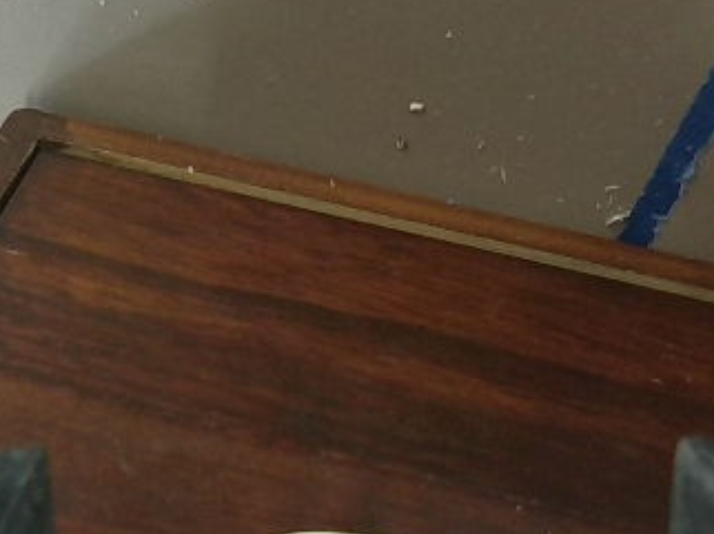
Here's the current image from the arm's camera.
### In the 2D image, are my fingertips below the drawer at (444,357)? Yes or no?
yes

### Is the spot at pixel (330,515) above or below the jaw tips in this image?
below

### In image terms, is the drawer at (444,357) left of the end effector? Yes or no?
no

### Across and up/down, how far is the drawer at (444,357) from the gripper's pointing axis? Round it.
right 0.03 m; down 0.02 m

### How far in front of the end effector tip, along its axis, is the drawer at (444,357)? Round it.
0.10 m

